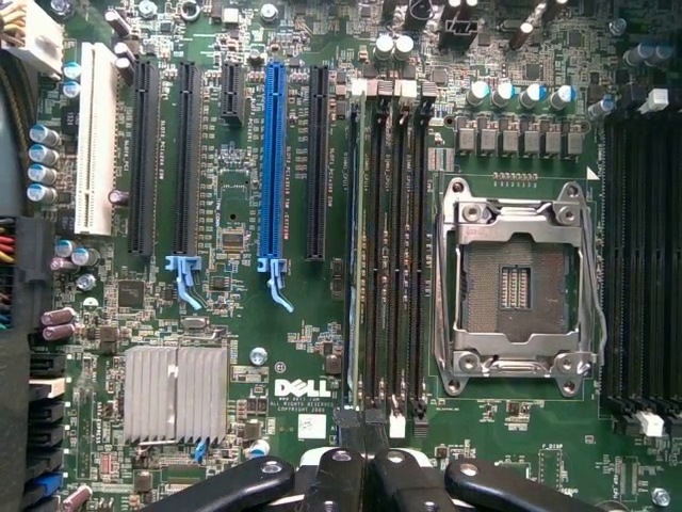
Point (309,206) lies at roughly 0.198 m from the camera.
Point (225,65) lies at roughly 0.193 m from the camera.
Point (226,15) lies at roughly 0.201 m from the camera.
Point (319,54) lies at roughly 0.204 m from the camera.
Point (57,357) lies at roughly 0.194 m from the camera.
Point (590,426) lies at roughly 0.203 m from the camera.
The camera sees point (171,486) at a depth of 0.198 m.
